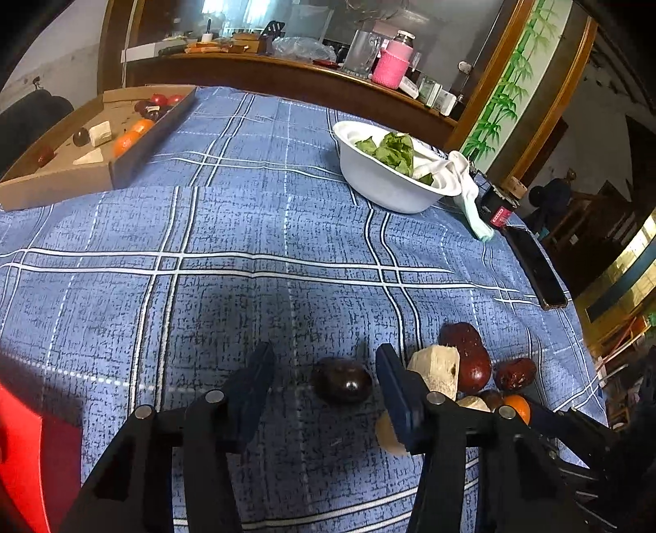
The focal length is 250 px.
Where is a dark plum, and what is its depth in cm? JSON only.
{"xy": [342, 385], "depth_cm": 10.6}
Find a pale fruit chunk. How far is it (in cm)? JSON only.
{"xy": [437, 369], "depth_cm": 11.3}
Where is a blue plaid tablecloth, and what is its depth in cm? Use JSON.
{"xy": [246, 230], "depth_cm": 16.8}
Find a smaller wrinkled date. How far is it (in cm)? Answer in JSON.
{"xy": [515, 373], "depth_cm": 13.9}
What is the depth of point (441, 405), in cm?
7.1
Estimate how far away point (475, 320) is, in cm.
18.4
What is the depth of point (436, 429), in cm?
6.2
